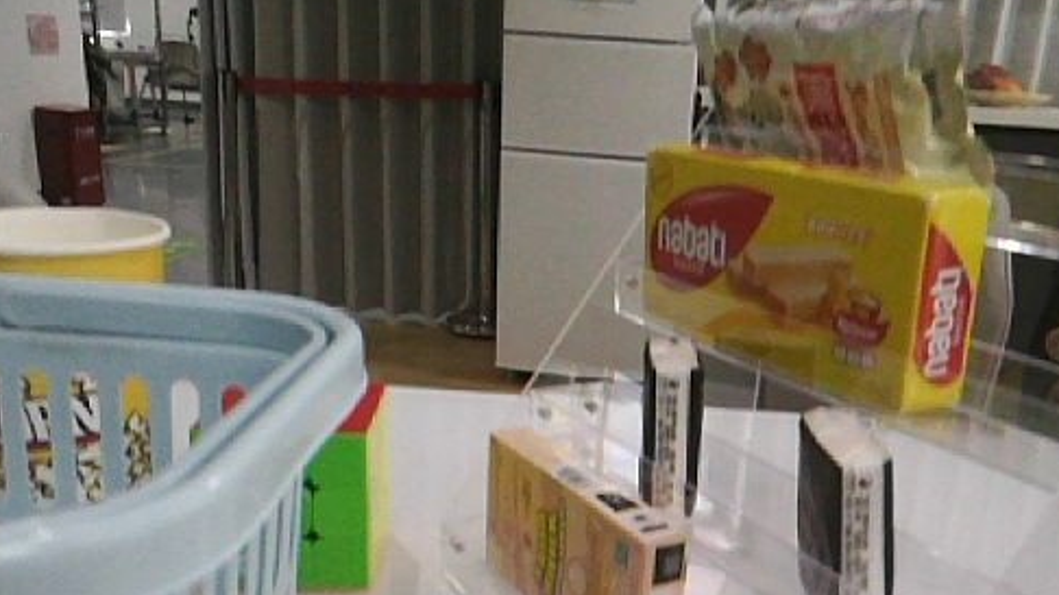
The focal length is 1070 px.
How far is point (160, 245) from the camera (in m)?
0.562
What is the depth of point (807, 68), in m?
0.501
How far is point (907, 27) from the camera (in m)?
0.459
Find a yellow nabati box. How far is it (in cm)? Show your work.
Location: (829, 273)
Edge pixels: (794, 376), (821, 166)
Span in pixels = √((821 - 794)² + (376 - 166)²) = 212 px
True span ≈ 9.5 cm
Distance = focal length × true span / span in pixels = 1070 × 9.5 / 212 = 47.9 cm
